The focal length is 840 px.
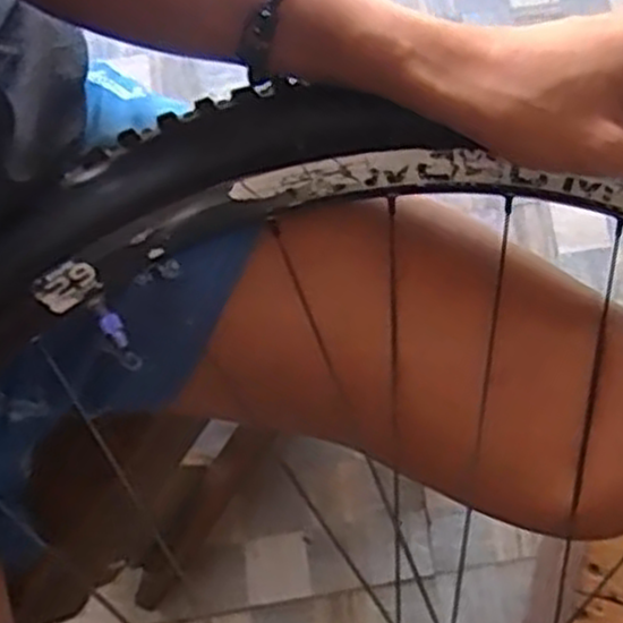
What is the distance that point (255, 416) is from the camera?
502 mm

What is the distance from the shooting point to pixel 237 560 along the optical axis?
1.002 meters

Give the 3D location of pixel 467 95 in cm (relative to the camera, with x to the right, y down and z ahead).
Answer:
(6.5, -9.1, 34.2)

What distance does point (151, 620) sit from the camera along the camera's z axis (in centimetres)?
101.1

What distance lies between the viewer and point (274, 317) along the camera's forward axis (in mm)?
422

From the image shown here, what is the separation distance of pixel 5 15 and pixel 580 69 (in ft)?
1.025

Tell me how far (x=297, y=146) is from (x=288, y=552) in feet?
2.244

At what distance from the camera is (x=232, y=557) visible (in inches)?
39.51

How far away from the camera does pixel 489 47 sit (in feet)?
1.108

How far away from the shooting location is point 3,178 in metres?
0.403

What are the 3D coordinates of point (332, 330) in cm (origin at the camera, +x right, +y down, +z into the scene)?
(1.2, 0.8, 40.6)

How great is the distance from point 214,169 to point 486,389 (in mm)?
166

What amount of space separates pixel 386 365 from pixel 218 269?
96 millimetres

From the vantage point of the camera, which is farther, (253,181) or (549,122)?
(253,181)

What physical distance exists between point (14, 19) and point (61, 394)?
8.02 inches

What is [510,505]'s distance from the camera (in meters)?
0.427

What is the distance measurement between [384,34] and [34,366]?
274mm

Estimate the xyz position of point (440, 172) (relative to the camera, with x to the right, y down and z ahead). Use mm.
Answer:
(63, -67, 401)

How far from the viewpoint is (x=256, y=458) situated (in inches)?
39.60
